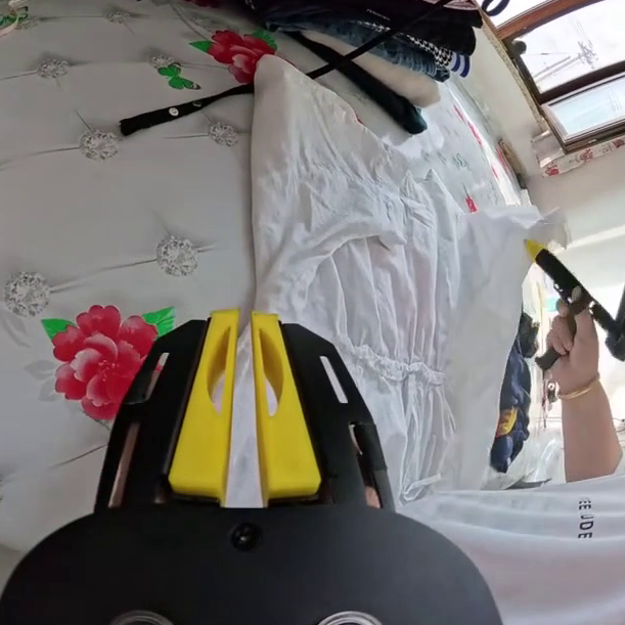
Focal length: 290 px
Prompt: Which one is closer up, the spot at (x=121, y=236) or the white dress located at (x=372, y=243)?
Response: spot at (x=121, y=236)

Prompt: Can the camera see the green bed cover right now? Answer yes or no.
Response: no

